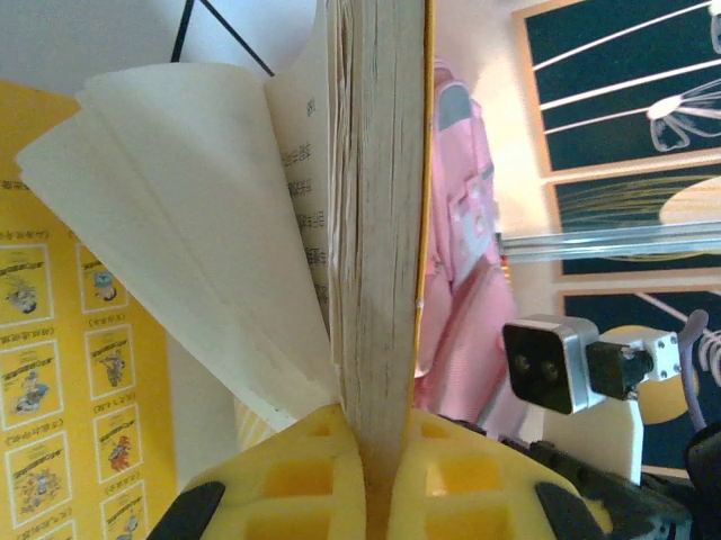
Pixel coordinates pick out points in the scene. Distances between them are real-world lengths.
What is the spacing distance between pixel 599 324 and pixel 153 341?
0.888m

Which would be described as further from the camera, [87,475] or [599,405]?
[599,405]

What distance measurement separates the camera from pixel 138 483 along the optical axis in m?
0.162

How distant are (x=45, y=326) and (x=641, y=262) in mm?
973

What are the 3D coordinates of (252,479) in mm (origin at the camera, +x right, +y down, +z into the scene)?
(-15, 30, 65)

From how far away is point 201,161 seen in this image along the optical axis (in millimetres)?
140

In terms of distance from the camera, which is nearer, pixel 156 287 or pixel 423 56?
pixel 423 56

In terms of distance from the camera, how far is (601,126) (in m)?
0.577

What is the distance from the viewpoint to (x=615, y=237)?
2.849 feet

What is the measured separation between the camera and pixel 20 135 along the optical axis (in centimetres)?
13.2

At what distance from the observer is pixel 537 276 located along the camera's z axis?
938mm

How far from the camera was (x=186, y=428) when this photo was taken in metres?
0.183

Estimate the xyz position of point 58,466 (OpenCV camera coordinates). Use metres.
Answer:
(-0.094, 0.061, 0.138)

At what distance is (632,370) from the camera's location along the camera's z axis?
0.191 meters

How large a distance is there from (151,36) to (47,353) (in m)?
0.129

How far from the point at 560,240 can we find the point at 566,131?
1.223 ft

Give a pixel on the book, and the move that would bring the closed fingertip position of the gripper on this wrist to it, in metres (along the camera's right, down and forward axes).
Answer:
(377, 225), offset (0.002, -0.042, -0.021)

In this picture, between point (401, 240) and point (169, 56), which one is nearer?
point (401, 240)
